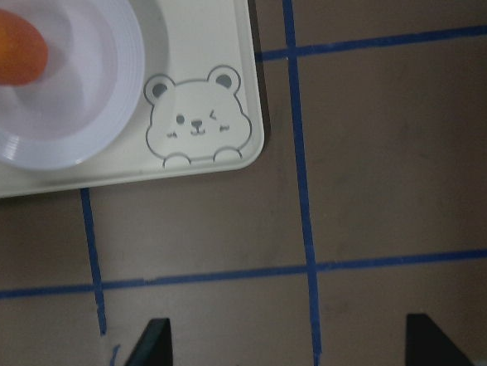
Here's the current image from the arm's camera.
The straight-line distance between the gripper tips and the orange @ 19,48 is 14.3 inches.
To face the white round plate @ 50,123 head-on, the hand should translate 9.4 inches to the left and 3.8 inches up.
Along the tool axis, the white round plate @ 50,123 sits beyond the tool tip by 10.7 inches.
